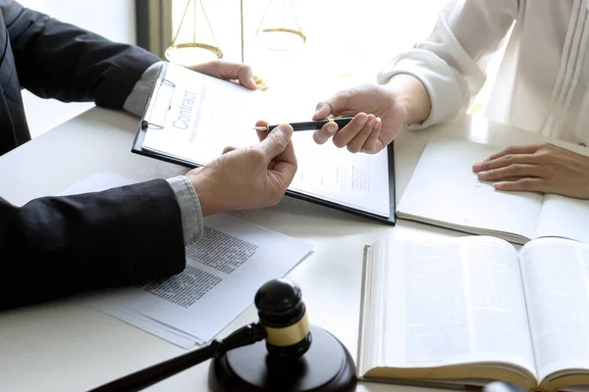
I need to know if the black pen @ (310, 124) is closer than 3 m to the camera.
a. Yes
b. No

a. Yes

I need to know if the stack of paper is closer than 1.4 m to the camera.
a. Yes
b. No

a. Yes

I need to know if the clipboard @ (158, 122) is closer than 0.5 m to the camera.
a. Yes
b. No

b. No

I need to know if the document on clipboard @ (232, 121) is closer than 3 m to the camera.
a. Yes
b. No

a. Yes

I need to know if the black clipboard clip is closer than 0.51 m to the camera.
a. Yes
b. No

b. No

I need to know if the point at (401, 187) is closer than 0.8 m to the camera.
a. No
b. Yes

a. No

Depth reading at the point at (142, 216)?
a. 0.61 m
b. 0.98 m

b. 0.98 m

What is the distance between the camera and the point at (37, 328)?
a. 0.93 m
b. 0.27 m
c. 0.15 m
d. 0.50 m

a. 0.93 m

